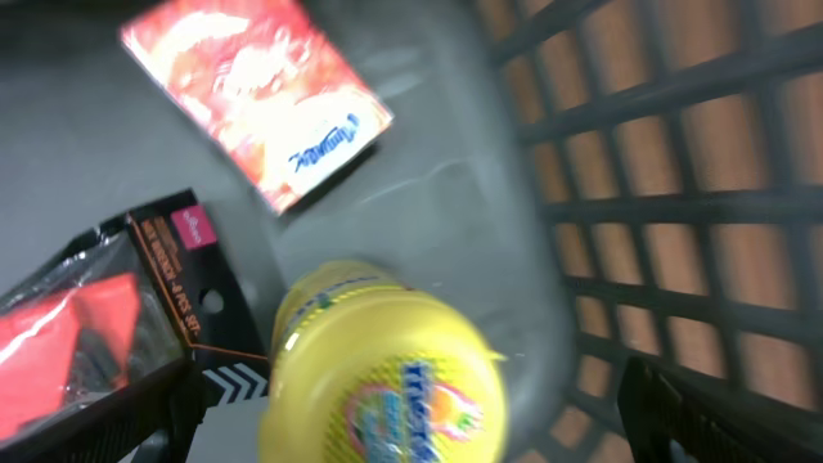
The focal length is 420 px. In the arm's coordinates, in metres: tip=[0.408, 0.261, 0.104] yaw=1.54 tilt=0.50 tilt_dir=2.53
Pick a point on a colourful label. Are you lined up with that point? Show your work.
Colourful label: at (406, 416)
Going straight down, the gripper lands at: (407, 380)
Gap right in the image ≈ -0.003 m
Gap up in the image ≈ -0.004 m
Image right, in the arm's axes = (cos(yaw), sin(yaw)) = (cos(1.54), sin(1.54)) = (0.031, 1.000)
Image up, in the arm's axes = (-sin(yaw), cos(yaw)) = (-1.000, 0.031)
Move = gap right · image right + gap up · image up = -0.003 · (0.031, 1.000) + (-0.004) · (-1.000, 0.031) = (0.004, -0.003) m
Target = tip + move = (0.408, 0.261) + (0.004, -0.003) = (0.412, 0.258) m
Distance to move = √(0.004² + (-0.003)²) = 0.005 m
Lined up (within 0.02 m)? 0.005 < 0.02, so yes
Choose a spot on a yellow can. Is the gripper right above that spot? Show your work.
Yellow can: at (387, 394)
Going straight down, the gripper lands at: (407, 380)
Gap right in the image ≈ -0.007 m
Gap up in the image ≈ 0.001 m
Image right, in the arm's axes = (cos(yaw), sin(yaw)) = (cos(1.54), sin(1.54)) = (0.031, 1.000)
Image up, in the arm's axes = (-sin(yaw), cos(yaw)) = (-1.000, 0.031)
Move = gap right · image right + gap up · image up = -0.007 · (0.031, 1.000) + 0.001 · (-1.000, 0.031) = (-0.001, -0.007) m
Target = tip + move = (0.408, 0.261) + (-0.001, -0.007) = (0.407, 0.254) m
Distance to move = √((-0.001)² + (-0.007)²) = 0.007 m
Lined up (within 0.02 m)? 0.007 < 0.02, so yes
